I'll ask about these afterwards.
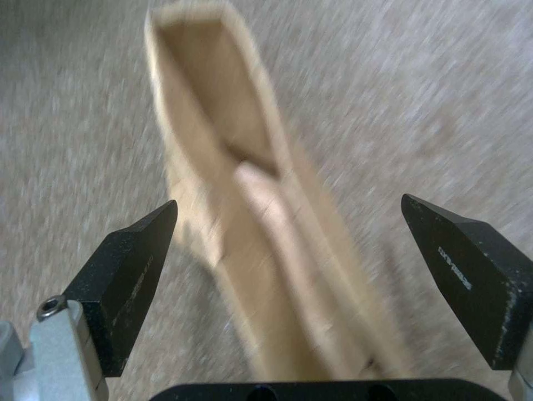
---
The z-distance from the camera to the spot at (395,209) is 16.8 cm.
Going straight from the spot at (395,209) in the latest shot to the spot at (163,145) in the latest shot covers 15.4 cm.
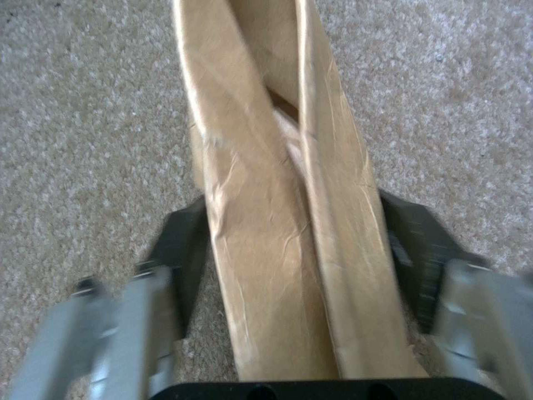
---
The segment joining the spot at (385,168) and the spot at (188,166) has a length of 10.5 cm.
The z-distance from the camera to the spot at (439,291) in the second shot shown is 8.7 cm.
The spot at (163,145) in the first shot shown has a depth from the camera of 18.0 cm.
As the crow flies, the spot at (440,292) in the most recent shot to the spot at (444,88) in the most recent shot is 10.0 cm.
